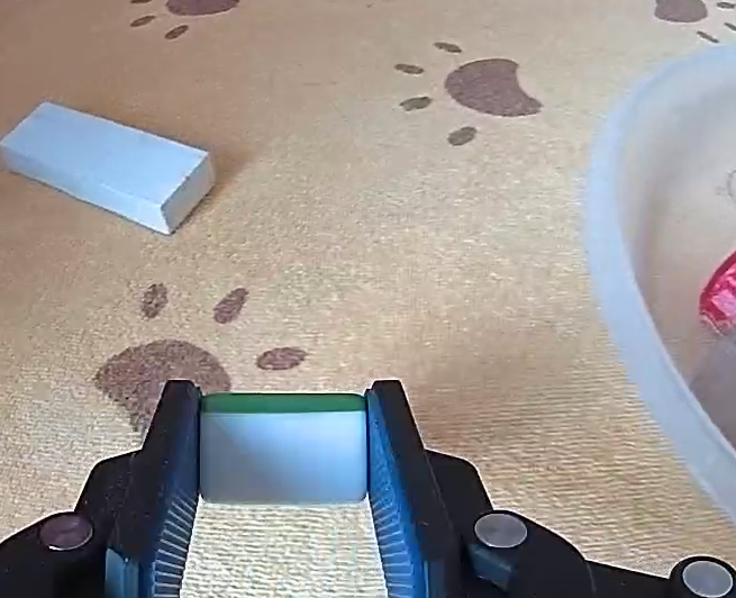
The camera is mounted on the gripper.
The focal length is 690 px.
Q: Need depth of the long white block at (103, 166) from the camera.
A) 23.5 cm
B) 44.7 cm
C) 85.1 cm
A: A
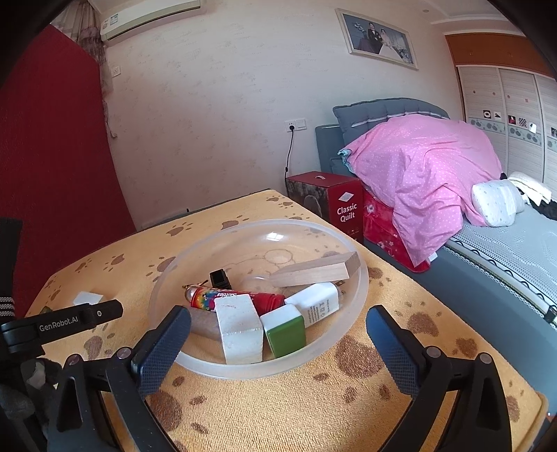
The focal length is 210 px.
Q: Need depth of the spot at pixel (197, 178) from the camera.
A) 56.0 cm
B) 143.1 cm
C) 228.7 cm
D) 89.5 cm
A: B
